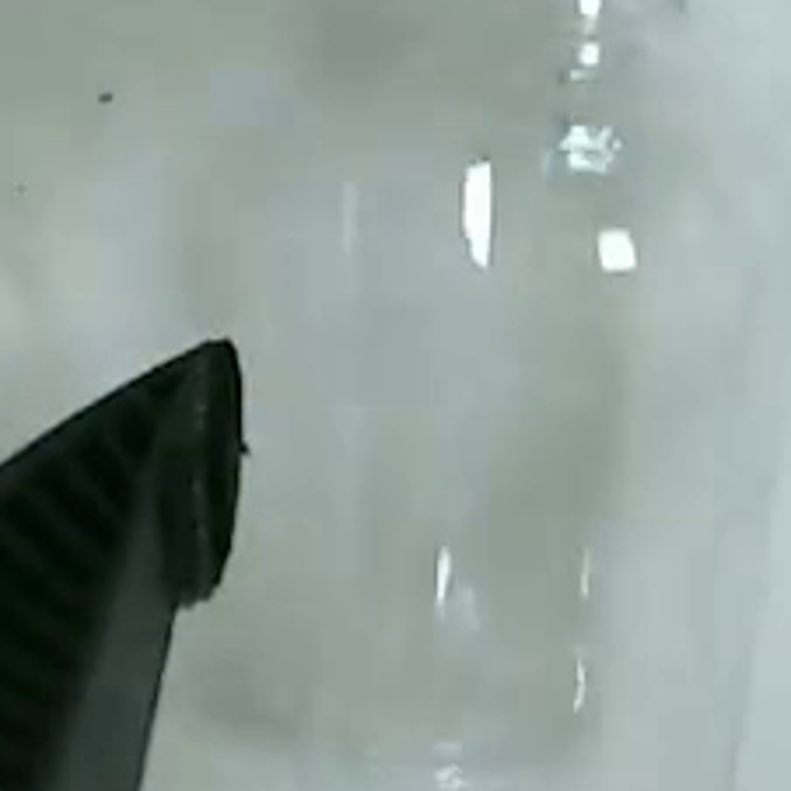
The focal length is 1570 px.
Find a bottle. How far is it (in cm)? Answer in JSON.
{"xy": [558, 211], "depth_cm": 15.3}
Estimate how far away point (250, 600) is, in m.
0.168
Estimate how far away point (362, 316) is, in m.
0.157
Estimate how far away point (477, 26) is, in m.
0.147
